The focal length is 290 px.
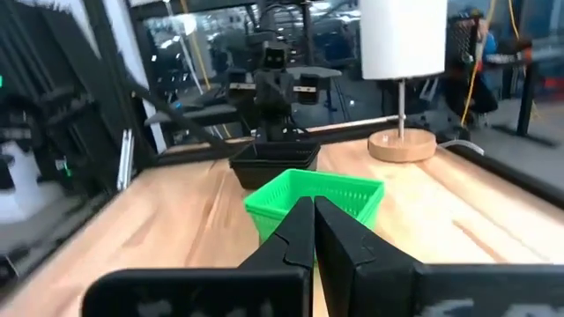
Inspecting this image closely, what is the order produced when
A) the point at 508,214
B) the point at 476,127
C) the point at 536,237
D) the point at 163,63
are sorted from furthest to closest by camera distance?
the point at 163,63, the point at 476,127, the point at 508,214, the point at 536,237

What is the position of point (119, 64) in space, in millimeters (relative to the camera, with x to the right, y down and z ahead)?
(-394, -217, 654)

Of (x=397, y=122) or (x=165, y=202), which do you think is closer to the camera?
(x=165, y=202)

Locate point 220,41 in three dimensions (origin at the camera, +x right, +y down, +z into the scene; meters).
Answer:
(-0.863, -1.463, 3.558)

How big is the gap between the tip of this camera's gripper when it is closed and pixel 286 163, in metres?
0.38

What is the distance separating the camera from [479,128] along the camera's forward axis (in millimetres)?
3234

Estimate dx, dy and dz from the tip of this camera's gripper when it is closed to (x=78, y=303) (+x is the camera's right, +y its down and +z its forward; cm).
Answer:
(-25.7, 15.1, 22.1)

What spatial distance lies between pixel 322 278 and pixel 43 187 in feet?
3.04

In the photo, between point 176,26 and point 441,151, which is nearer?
point 441,151

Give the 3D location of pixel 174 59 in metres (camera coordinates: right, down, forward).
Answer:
(-1.483, -1.273, 3.641)

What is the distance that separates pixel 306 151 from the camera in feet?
1.92

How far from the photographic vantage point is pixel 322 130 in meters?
0.82

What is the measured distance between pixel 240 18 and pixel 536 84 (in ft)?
10.73

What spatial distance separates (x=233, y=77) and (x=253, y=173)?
0.19 metres

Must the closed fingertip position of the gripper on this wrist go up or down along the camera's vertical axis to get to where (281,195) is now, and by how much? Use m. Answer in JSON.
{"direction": "down", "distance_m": 0.034}

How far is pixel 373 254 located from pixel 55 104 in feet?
3.18

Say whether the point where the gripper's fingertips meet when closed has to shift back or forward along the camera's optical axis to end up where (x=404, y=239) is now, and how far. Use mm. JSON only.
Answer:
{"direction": "forward", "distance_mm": 253}

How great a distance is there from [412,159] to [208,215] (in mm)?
409

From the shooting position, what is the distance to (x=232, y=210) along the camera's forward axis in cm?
48.8

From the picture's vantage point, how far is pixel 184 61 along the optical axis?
363.8cm

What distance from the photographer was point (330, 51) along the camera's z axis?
349.7 cm

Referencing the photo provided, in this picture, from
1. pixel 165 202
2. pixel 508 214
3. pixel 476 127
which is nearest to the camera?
pixel 508 214

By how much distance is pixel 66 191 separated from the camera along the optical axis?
76.8cm

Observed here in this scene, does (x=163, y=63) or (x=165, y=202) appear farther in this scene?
(x=163, y=63)

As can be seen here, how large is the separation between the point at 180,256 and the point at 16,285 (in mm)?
215

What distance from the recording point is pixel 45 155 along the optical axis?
718mm

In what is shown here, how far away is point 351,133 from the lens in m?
0.77
